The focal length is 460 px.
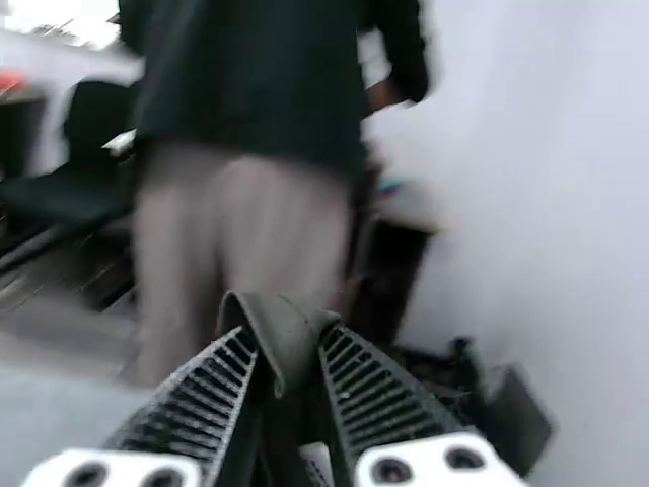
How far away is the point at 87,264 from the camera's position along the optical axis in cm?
204.4

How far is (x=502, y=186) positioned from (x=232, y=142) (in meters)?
1.12

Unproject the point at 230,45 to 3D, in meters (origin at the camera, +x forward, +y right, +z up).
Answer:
(0.692, -0.122, 0.289)

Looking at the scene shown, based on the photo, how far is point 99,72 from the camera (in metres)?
2.08

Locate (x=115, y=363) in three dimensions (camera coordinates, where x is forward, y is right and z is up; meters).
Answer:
(1.618, -0.687, -0.436)

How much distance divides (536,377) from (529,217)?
46.0 cm

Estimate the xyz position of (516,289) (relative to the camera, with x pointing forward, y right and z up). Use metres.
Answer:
(1.393, 0.615, -0.153)

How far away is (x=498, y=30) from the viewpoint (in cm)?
159.4

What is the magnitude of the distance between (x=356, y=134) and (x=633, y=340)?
0.73 meters

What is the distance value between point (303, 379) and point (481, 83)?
5.751 ft

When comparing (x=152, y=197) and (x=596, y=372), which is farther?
(x=596, y=372)

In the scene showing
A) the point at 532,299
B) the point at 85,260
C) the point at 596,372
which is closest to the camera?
the point at 596,372

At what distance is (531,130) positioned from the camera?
4.711 ft

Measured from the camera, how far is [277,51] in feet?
2.24

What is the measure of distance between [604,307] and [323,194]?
74.8cm

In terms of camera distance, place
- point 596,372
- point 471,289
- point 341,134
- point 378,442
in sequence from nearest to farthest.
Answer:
point 378,442
point 341,134
point 596,372
point 471,289

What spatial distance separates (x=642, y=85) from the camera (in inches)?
40.93

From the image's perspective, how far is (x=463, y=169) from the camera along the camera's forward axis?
5.705ft

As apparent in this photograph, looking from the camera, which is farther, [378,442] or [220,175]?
[220,175]

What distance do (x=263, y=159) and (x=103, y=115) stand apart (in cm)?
147.1

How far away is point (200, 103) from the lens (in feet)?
2.30

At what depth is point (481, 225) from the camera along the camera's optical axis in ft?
5.34

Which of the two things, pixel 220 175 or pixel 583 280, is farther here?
pixel 583 280
